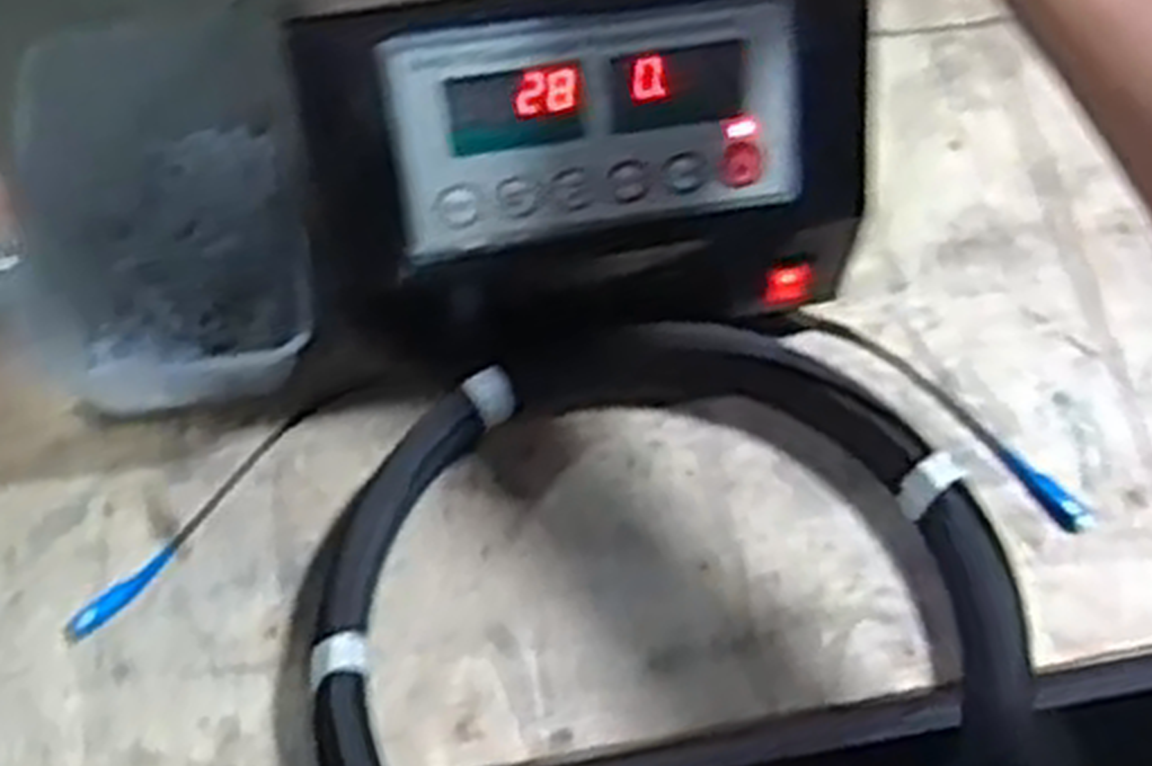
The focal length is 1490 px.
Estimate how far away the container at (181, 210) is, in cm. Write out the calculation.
Edge pixels: (150, 18), (150, 415)
Real span ≈ 17.7 cm
Span in the image = 415 - 18 = 397 px
Depth = focal length × real span / span in the image = 1490 × 17.7 / 397 = 66.4 cm
